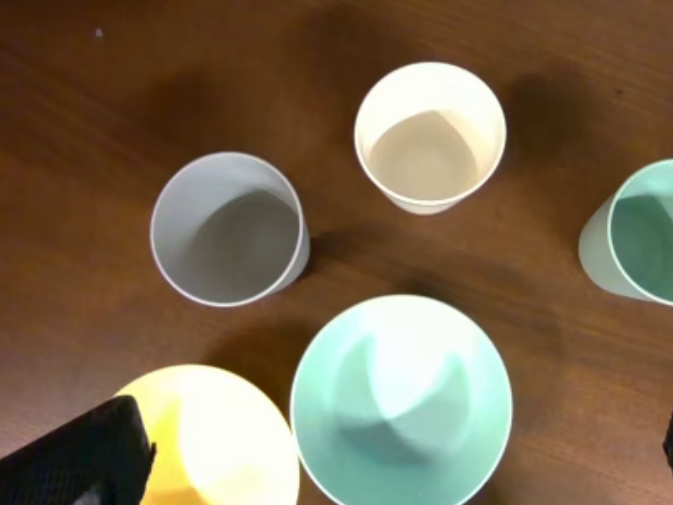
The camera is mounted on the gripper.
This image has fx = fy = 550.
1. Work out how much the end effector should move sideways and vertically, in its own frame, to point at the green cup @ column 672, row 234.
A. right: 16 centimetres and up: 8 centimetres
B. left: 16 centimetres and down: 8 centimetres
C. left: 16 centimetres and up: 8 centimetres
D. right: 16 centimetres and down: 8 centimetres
D
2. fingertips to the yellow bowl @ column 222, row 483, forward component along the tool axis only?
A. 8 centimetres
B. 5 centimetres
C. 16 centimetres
C
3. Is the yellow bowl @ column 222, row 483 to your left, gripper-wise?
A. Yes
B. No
A
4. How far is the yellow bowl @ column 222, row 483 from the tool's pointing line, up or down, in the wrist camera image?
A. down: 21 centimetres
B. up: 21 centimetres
A
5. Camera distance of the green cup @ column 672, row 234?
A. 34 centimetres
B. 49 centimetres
A
